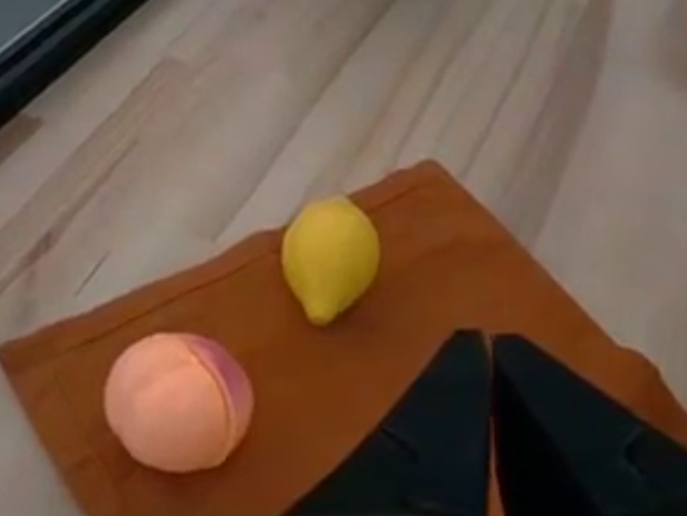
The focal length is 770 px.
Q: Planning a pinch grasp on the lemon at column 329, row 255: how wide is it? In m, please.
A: roughly 0.05m
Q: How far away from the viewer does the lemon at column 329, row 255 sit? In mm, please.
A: roughly 329mm
